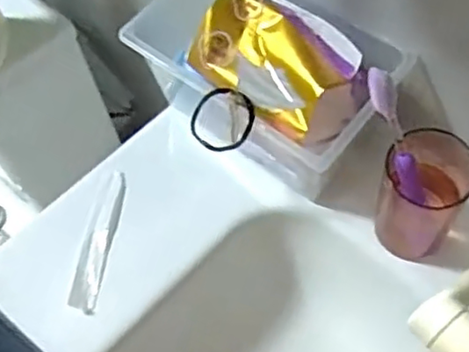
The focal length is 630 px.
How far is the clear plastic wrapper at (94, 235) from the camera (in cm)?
54.7
